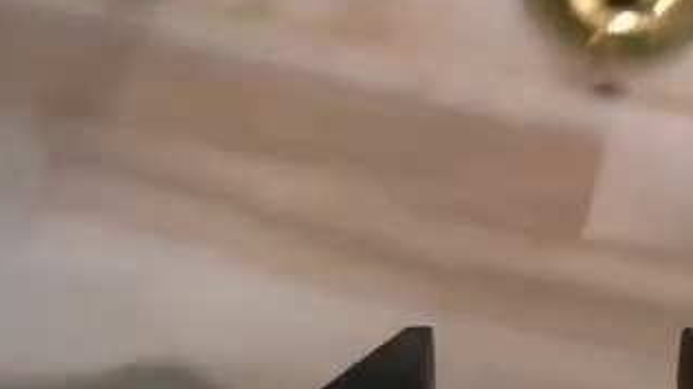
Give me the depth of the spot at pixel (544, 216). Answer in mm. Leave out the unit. 219
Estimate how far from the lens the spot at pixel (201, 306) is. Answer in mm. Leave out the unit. 234
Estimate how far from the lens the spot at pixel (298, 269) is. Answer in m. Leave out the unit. 0.230
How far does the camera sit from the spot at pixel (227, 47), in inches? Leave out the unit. 9.8
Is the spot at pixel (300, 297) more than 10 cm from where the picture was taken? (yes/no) yes
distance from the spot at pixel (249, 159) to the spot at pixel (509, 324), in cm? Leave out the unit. 9.8
